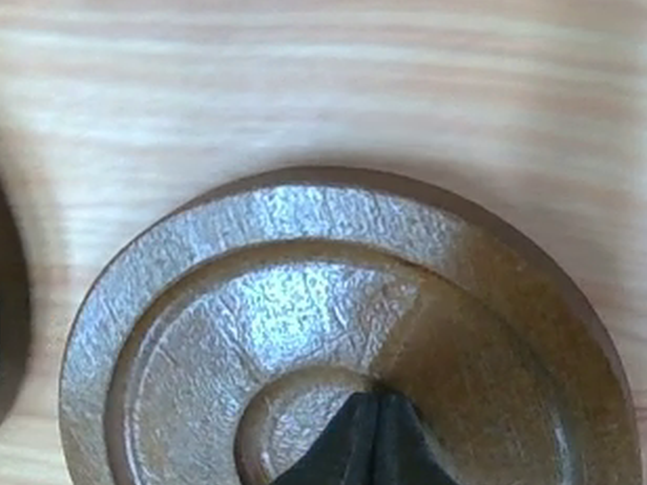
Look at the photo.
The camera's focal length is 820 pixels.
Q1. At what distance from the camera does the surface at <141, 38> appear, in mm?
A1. 145 mm from the camera.

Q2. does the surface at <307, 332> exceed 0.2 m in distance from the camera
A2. no

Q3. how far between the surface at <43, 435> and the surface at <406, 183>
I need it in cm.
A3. Looks like 9.9 cm.

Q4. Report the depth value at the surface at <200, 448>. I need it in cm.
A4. Approximately 15.7 cm.

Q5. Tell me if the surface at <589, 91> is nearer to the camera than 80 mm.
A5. no

